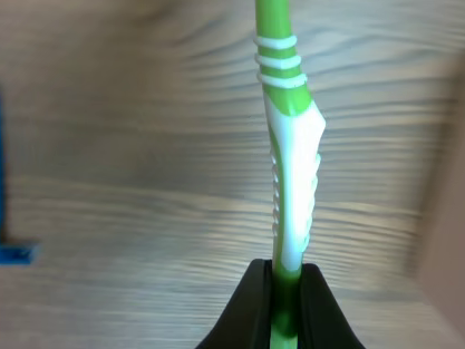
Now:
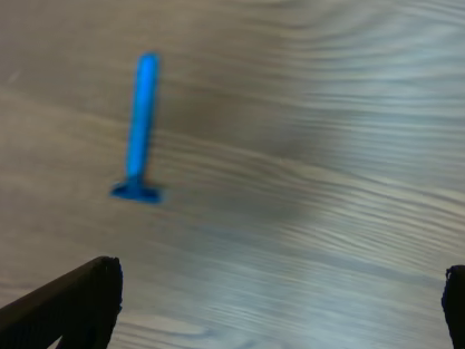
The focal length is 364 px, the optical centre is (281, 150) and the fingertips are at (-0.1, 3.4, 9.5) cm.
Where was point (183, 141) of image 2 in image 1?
[48, 187]
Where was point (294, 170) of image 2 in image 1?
[189, 202]
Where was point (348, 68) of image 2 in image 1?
[236, 86]
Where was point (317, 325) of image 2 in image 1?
out of view
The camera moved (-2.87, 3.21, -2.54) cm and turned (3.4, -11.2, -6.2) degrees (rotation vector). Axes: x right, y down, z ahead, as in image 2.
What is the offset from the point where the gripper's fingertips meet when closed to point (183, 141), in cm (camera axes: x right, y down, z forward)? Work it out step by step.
In image 1: (48, 187)
Lens distortion: small
Corrected for the turn = (48, 187) rotated by (-3.4, 11.2, 6.2) degrees = (134, 185)
Disparity in x = 134 − 183 = -49 px
Pixels from centre = 134 − 281 = -147 px
Depth = (focal length × move right − pixels from centre × move ahead) / disparity = (364 × (-2.87) − (-147) × (-2.54)) / (-49) = (-1044.68 − 373.38) / (-49) = -1418.06 / (-49) = 28.9 cm
Right of the camera = (x − centre x) × depth / focal length = (183 − 281) × 28.9 / 364 = -7.8 cm
Down from the camera = (y − centre y) × depth / focal length = (141 − 150) × 28.9 / 364 = -0.7 cm
From the fingertips = (right, down, depth) − fingertips = (-7.8, -0.7, 28.9) − (-0.1, 3.4, 9.5) = (-7.7, -4.1, 19.4) cm
Would closing now pinch that exact spot? no
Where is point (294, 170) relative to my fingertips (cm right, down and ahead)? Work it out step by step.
In image 1: (189, 202)
Lens distortion: small
Corrected for the turn = (189, 202) rotated by (-3.4, 11.2, 6.2) degrees = (255, 216)
Disparity in y = 216 − 170 = 46 px
Pixels from centre = 216 − 150 = 66 px
Depth = (focal length × move down − pixels from centre × move ahead) / disparity = (364 × 3.21 − 66 × (-2.54)) / 46 = (1168.44 − (-167.64)) / 46 = 1336.08 / 46 = 29.0 cm
Right of the camera = (x − centre x) × depth / focal length = (294 − 281) × 29.0 / 364 = 1.0 cm
Down from the camera = (y − centre y) × depth / focal length = (170 − 150) × 29.0 / 364 = 1.6 cm
From the fingertips = (right, down, depth) − fingertips = (1.0, 1.6, 29.0) − (-0.1, 3.4, 9.5) = (1.1, -1.8, 19.5) cm
Would closing now pinch that exact spot? no
